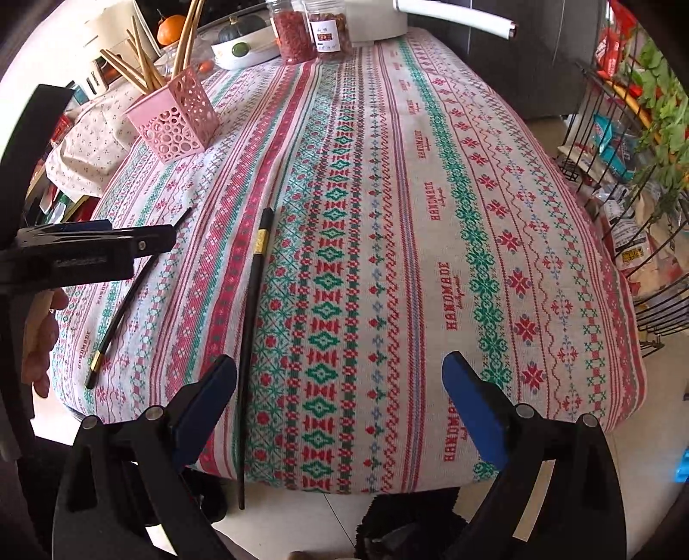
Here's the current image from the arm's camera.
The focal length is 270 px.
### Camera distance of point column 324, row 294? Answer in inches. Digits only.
6.2

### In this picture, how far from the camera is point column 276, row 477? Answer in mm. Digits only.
118

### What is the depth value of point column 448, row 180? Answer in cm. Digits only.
18.2

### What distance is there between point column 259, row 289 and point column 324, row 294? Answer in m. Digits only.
0.044

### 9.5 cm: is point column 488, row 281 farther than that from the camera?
Yes

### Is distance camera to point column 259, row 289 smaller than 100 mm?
No

